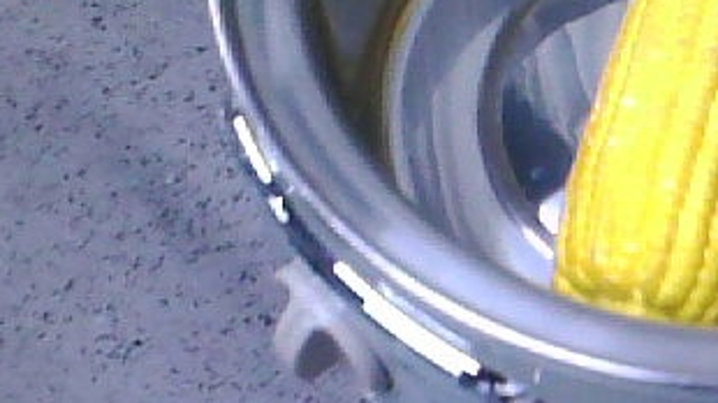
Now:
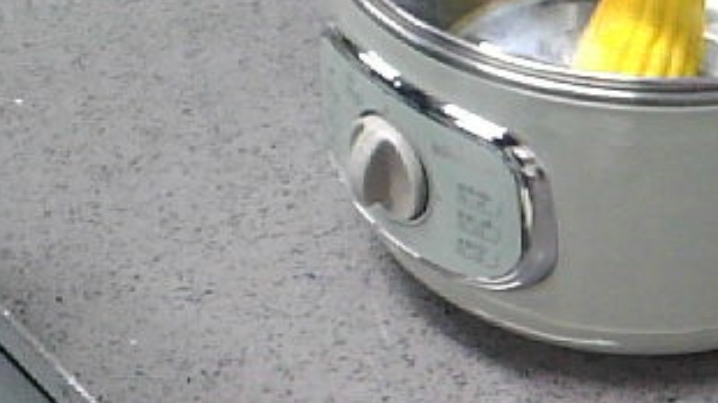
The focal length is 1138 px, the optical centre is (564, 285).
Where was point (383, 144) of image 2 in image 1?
[320, 335]
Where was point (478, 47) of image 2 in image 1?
[445, 272]
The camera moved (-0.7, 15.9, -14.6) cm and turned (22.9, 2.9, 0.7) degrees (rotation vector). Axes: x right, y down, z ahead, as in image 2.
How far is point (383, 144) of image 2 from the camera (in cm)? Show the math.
In image 1: (320, 335)
Lens distortion: small
With the camera's turn undone = (320, 335) rotated by (-22.9, -2.9, -0.7) degrees = (232, 834)
Disparity in y = 834 - 144 = 690 px
Pixels from centre = 834 - 285 = 549 px
Depth = (focal length · move down - pixels from centre · move ahead) / disparity = (1138 · 15.9 - 549 · (-14.6)) / 690 = (18094.2 - (-8015.4)) / 690 = 26109.6 / 690 = 37.8 cm
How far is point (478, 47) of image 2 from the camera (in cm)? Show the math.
In image 1: (445, 272)
Lens distortion: small
With the camera's turn undone = (445, 272) rotated by (-22.9, -2.9, -0.7) degrees = (376, 754)
Disparity in y = 754 - 47 = 707 px
Pixels from centre = 754 - 285 = 469 px
Depth = (focal length · move down - pixels from centre · move ahead) / disparity = (1138 · 15.9 - 469 · (-14.6)) / 707 = (18094.2 - (-6847.4)) / 707 = 24941.6 / 707 = 35.3 cm
